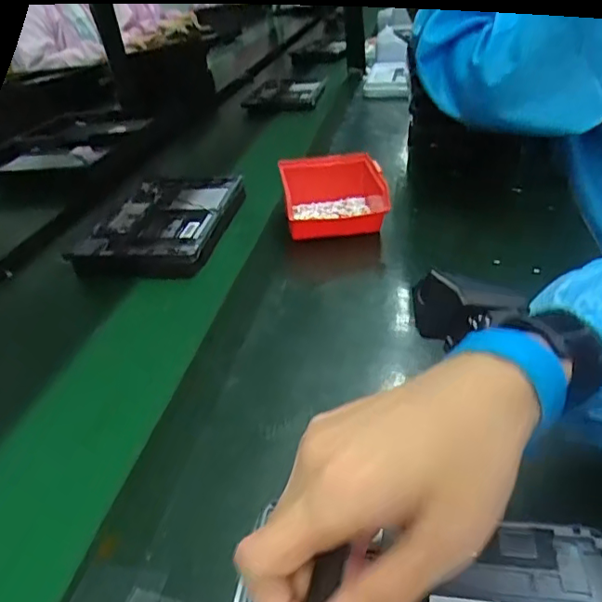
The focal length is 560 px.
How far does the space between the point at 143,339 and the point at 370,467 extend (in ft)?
1.561

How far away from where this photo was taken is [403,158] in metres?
0.980

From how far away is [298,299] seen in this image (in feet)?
1.947

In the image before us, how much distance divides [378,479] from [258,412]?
0.789 ft

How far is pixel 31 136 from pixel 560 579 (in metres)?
1.591

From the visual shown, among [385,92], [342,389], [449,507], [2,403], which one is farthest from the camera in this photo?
[385,92]

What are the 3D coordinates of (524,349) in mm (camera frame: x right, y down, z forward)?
(98, 21, 247)

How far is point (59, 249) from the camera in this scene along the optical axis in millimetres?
716

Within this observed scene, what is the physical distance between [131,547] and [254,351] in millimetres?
207

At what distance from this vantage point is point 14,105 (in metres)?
1.471

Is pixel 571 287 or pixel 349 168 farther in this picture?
pixel 349 168

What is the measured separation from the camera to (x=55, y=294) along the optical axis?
0.699 meters

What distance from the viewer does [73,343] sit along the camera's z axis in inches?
28.02

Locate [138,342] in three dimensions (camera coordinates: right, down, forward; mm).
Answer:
(-187, 48, 645)

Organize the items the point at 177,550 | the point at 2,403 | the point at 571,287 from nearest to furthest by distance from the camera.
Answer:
1. the point at 571,287
2. the point at 177,550
3. the point at 2,403

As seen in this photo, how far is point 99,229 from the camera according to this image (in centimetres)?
75.7

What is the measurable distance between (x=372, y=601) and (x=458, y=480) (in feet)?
0.178

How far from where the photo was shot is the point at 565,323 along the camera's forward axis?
0.885 feet

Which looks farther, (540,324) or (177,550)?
(177,550)

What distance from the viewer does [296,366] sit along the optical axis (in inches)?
19.39

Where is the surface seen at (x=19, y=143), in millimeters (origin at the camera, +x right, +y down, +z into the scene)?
(-755, -423, 1504)

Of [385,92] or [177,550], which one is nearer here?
[177,550]

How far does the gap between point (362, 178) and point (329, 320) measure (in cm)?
27.9
